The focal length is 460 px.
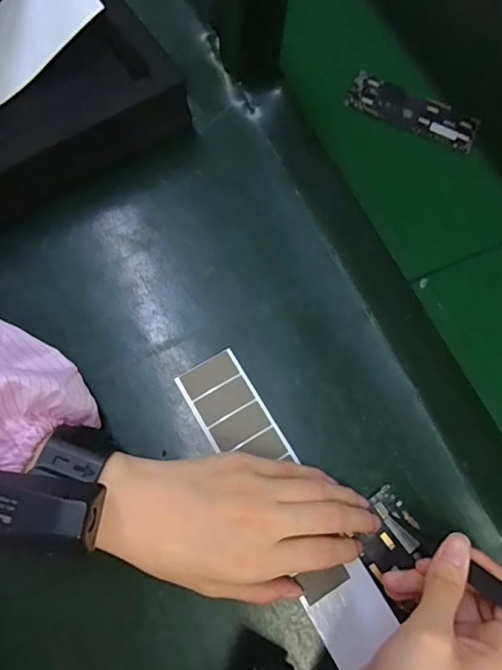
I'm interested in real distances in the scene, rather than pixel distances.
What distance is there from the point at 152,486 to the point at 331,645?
0.497ft

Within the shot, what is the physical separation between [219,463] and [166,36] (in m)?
0.397

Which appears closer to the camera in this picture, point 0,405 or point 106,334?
point 0,405

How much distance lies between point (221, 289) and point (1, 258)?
0.176m

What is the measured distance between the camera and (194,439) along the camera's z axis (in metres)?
0.321

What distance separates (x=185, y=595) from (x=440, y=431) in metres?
0.204

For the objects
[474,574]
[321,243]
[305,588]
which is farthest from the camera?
[321,243]

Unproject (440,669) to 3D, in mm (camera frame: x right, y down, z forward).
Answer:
(90, 160, 219)

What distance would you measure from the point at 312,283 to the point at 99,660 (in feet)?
0.946

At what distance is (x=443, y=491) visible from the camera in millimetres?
312

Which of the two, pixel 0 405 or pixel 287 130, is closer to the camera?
pixel 0 405

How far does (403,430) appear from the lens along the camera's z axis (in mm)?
325

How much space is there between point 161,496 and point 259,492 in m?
0.056

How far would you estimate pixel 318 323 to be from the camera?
1.147ft

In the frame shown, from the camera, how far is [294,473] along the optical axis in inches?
11.29

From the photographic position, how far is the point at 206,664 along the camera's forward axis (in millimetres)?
282

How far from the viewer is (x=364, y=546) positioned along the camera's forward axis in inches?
11.76

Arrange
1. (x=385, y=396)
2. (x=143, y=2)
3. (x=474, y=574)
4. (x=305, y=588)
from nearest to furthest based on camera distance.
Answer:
(x=474, y=574) → (x=305, y=588) → (x=385, y=396) → (x=143, y=2)

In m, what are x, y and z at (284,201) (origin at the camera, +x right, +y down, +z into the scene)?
(0.028, -0.111, 0.383)

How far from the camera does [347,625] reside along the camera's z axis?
0.287 m

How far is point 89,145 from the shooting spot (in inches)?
15.03

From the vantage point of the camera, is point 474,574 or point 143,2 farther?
point 143,2

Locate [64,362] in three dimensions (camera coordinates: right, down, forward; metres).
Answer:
(-0.125, 0.019, 0.308)
